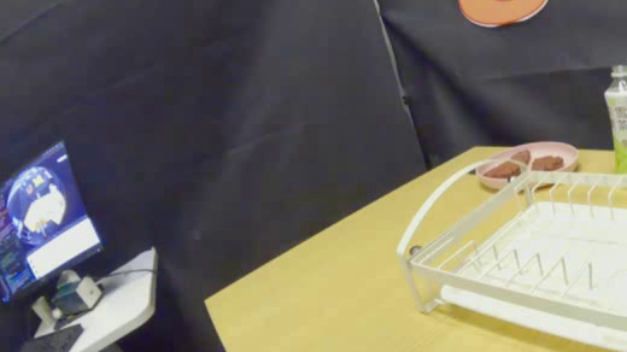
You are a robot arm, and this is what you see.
Could you check if the point at x=386, y=33 is closer to the camera than 1500 millimeters? True or false?
True.
Could you check if the point at x=236, y=104 is closer to the camera than 490 millimeters? True or false?
False.
Could you check if the point at x=522, y=106 is closer to the camera than 340 millimeters? True or false?
False.
Could you check if the point at x=163, y=270 is closer to the camera than 2000 millimeters? True or false?
True.
Could you check if the point at x=609, y=22 is closer to the camera than 360 millimeters? True or false?
False.
Could you check if the point at x=333, y=233 is closer to the camera than 1000 millimeters? True or false?
True.
